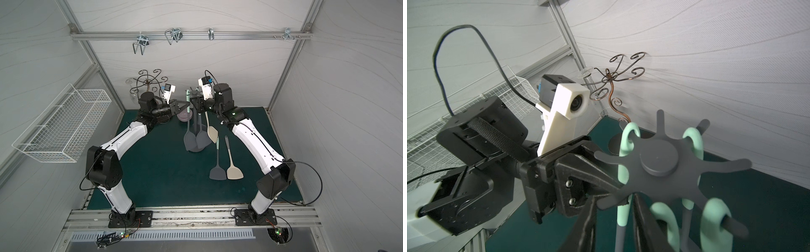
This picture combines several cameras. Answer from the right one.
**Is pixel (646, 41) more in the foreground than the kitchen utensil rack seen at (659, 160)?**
No.

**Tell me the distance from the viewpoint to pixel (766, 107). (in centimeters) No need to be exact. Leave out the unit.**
34

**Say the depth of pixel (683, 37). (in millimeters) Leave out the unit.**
357

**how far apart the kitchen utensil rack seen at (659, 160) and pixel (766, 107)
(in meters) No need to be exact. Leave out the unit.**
0.41

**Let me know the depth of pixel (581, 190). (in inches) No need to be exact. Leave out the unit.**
7

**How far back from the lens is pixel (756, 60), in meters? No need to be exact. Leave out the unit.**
0.30

